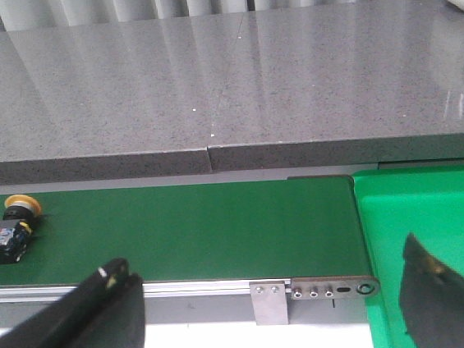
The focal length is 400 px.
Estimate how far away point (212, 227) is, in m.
0.44
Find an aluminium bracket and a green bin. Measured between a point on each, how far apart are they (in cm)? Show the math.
Aluminium bracket: at (270, 301), depth ≈ 39.6 cm
Green bin: at (444, 217), depth ≈ 51.6 cm
Offset in the image plane ≈ 23.4 cm
Depth offset = 51.6 - 39.6 = 12.0 cm
Total distance = √(offset in the image plane² + depth offset²) = √(23.4² + 12.0²) = 26.3 cm
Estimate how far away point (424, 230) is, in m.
0.50
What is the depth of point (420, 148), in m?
0.52
